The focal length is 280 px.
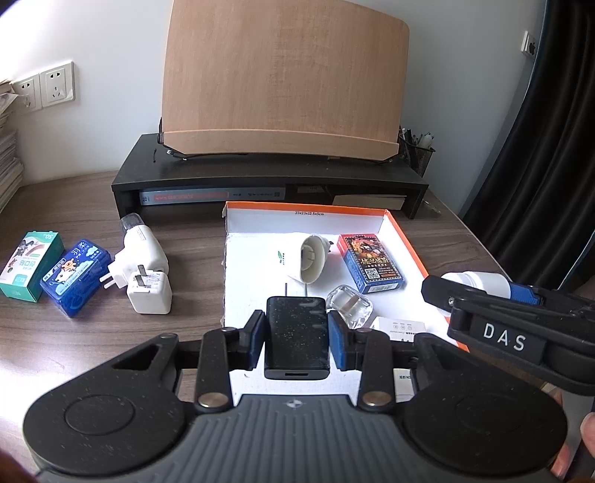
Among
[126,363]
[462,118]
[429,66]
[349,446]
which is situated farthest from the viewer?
[462,118]

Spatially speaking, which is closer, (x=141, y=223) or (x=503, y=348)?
(x=503, y=348)

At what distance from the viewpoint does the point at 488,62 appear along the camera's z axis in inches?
18.62

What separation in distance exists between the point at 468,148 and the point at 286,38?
63.1cm

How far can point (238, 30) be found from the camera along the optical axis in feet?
0.955

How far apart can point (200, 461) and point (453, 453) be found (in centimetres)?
4.9

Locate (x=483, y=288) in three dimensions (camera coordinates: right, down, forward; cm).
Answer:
(11.8, 2.2, 14.5)

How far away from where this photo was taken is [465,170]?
0.725 m

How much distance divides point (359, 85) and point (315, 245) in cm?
28.4

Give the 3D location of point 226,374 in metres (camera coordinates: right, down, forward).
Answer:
(-0.020, 0.035, 0.073)

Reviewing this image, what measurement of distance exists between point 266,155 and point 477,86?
0.626 m

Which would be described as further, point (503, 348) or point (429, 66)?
point (429, 66)

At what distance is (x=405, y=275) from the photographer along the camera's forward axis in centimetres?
33.7

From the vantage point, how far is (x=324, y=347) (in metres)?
0.132

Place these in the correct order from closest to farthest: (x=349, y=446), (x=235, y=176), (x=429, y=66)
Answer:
(x=349, y=446)
(x=235, y=176)
(x=429, y=66)

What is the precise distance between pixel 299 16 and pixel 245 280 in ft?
1.272

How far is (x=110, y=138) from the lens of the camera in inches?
16.67

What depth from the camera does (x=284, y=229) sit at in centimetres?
37.7

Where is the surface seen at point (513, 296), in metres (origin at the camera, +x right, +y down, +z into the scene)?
(0.156, 0.031, 0.152)

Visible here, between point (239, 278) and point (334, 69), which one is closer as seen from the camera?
point (239, 278)

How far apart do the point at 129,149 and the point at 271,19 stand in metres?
0.364

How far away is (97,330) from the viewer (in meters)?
0.229

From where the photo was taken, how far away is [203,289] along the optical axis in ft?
0.973
